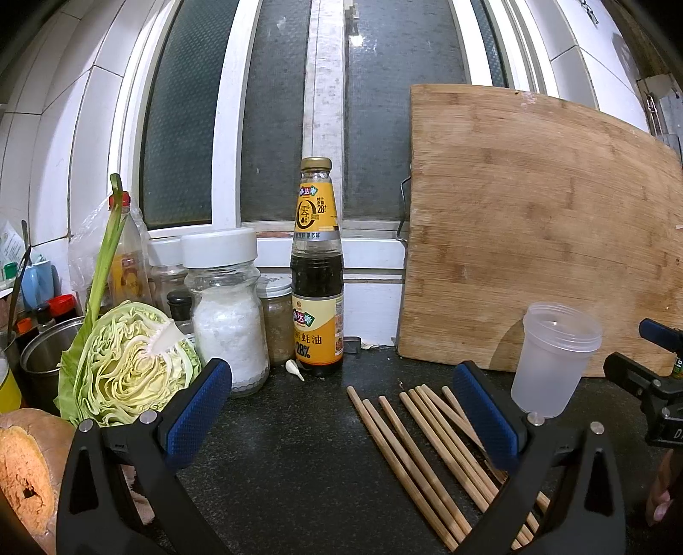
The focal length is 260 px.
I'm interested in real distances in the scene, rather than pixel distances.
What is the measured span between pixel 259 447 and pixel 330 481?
7.0 centimetres

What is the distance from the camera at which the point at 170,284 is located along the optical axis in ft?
0.903

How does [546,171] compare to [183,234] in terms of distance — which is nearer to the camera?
[546,171]

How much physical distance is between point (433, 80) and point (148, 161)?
514 mm

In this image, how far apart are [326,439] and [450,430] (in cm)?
11.4

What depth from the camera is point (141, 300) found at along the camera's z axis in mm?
291

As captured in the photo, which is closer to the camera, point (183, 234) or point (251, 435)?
point (251, 435)

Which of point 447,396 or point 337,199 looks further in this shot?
point 337,199

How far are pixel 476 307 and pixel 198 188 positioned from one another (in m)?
0.450

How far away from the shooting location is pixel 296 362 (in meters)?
0.319

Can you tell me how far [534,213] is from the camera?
0.806ft

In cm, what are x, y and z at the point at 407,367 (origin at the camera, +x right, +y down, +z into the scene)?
(8.7, 10.5, 31.4)

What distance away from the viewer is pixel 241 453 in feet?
0.586

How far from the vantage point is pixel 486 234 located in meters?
0.276

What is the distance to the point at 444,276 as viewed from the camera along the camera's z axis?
304 millimetres

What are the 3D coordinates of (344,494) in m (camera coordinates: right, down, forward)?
(0.004, 0.154, 0.147)

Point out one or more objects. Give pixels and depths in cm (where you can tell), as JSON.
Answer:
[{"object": "dark countertop", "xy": [290, 448], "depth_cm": 19.1}, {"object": "halved cabbage", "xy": [128, 367], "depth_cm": 17.3}, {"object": "garlic clove", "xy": [295, 369], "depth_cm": 30.1}, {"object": "dark sauce bottle", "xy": [317, 273], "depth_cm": 26.9}, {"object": "metal pot", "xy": [41, 363]}]

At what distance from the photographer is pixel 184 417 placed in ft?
0.214
